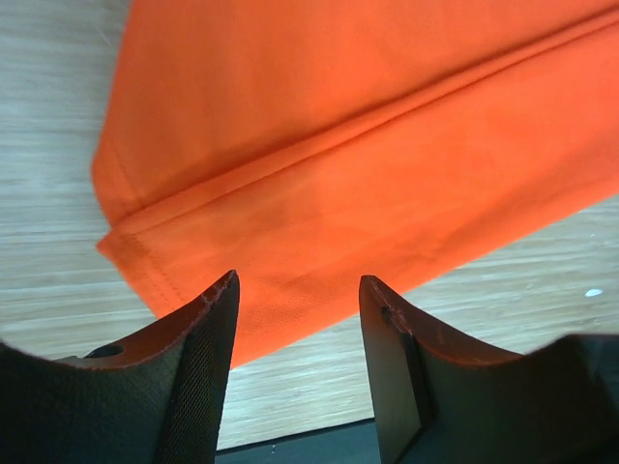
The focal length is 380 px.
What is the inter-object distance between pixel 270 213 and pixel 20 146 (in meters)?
0.104

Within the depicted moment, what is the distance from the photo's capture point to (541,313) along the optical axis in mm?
289

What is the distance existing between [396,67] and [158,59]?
0.335 feet

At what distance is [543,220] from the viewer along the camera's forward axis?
0.244 metres

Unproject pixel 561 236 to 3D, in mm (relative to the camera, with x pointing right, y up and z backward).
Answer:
(172, -2, -257)

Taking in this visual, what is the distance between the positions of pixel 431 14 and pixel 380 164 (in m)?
0.070

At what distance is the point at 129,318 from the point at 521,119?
0.232 m

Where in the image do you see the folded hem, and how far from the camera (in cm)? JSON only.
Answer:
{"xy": [319, 184], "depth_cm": 18.7}

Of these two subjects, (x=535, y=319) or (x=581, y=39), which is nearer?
(x=581, y=39)

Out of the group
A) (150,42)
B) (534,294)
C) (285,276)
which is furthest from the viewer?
(534,294)

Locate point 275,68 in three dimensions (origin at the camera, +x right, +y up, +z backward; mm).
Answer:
(-15, 70, -159)

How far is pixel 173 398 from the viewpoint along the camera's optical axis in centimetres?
7.1

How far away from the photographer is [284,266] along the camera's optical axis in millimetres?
200

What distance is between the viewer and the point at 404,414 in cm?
8.4

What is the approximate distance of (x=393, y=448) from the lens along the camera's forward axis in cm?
9.5

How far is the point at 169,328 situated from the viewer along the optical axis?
9.0 cm

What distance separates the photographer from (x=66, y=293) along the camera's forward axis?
0.176 meters
